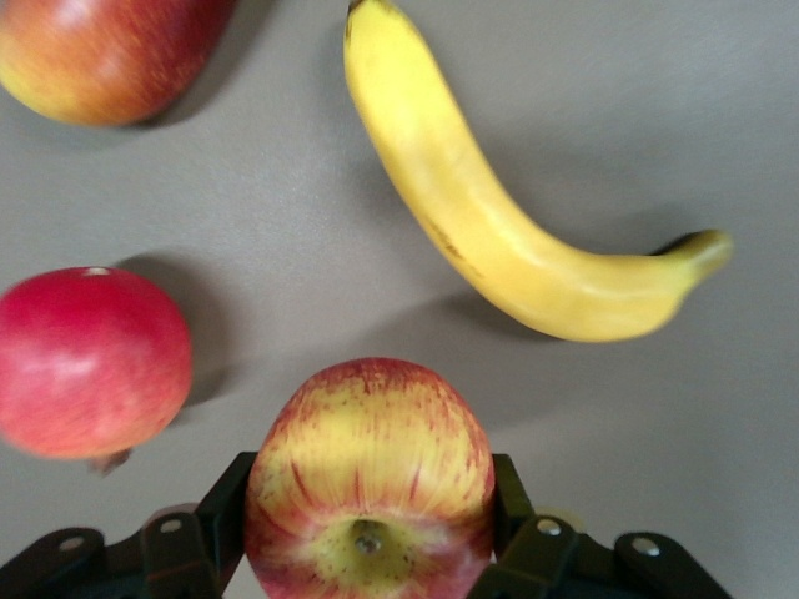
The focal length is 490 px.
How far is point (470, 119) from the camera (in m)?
0.216
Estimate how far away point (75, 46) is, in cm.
16.6
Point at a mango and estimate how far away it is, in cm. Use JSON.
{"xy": [107, 56], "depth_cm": 16.9}
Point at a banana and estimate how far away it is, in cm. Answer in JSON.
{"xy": [499, 212], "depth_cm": 18.6}
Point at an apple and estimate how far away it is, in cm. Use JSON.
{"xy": [370, 482], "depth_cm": 11.8}
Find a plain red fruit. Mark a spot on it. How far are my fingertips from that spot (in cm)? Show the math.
Where the fingertips would meet: at (373, 487), depth: about 16.4 cm
Plain red fruit: at (90, 362), depth: about 17.1 cm
Ahead = object depth - fingertip depth = 17.1 - 16.4 = 0.7 cm
Right of the fingertips: about -10.1 cm
Down from the fingertips: about -4.2 cm
Distance = sqrt(ahead^2 + right^2 + down^2) = sqrt(0.7^2 + (-10.1)^2 + (-4.2)^2) = 11.0 cm
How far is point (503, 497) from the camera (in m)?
0.127
